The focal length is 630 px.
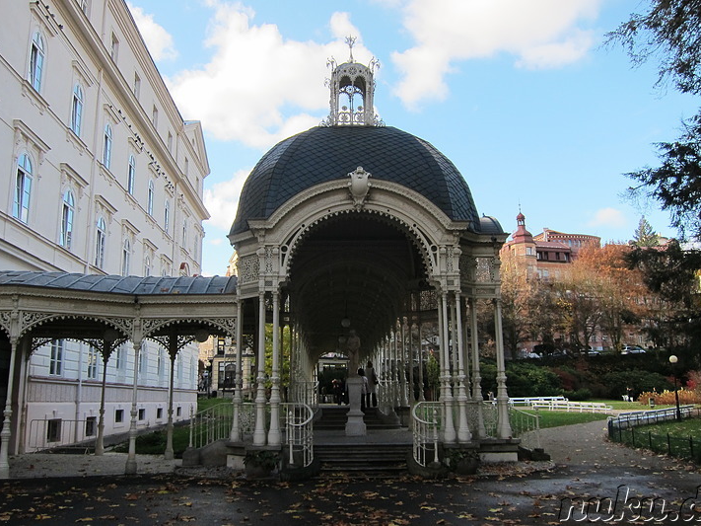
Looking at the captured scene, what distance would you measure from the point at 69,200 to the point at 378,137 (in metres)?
13.0

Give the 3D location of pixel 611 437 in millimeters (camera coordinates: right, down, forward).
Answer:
(8760, 5851, 21213)

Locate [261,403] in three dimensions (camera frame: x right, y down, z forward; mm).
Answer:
(-1919, 3027, 13577)

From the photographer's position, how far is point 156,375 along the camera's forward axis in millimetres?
34672

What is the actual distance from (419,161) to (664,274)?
6.65m

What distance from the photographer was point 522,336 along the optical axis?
6292 cm

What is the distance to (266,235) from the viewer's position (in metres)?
14.2

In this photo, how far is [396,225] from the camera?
1441 centimetres

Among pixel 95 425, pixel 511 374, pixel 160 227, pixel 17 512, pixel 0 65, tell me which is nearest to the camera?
pixel 17 512

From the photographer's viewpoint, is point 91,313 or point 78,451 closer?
point 91,313

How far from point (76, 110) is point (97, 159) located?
7.60 ft

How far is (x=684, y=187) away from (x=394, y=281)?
7.68 meters

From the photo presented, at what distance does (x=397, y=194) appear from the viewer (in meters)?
14.1

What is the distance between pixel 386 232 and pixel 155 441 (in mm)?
11037

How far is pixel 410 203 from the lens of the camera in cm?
1414

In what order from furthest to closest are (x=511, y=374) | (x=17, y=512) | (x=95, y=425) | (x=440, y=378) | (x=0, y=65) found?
(x=511, y=374)
(x=95, y=425)
(x=0, y=65)
(x=440, y=378)
(x=17, y=512)

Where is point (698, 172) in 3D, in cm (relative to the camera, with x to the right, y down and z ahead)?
(773, -202, 1408)

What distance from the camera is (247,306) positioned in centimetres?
1698

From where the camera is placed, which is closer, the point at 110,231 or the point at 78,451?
the point at 78,451

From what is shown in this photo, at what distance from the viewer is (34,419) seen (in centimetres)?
1950

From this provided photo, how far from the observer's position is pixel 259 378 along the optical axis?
13545 mm

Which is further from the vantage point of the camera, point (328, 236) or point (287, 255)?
point (328, 236)

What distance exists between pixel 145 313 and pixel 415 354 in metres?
42.1
